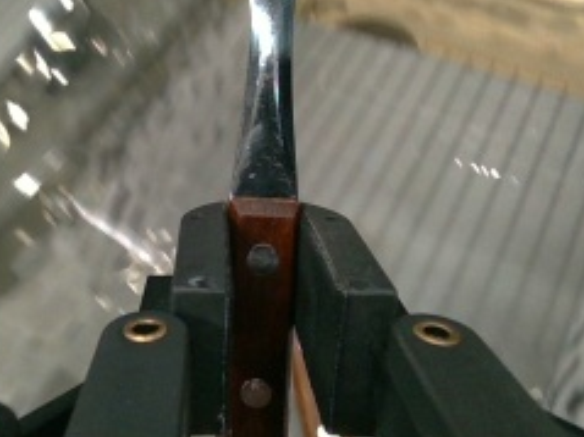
I want to know how far point x=443, y=255 is from the camera. Don't use digits.
Answer:
twenty-one centimetres
Tell me how far into the scene point x=277, y=10 sits, measured from the camera. Don't use digits.
Answer:
nine centimetres
Determine whether point x=145, y=172 is positioned at a distance of less than 50 centimetres from the camera.
Answer:
yep
If I'm looking through this camera, how far away is point x=404, y=179? Don't use digits.
Answer:
twenty-two centimetres
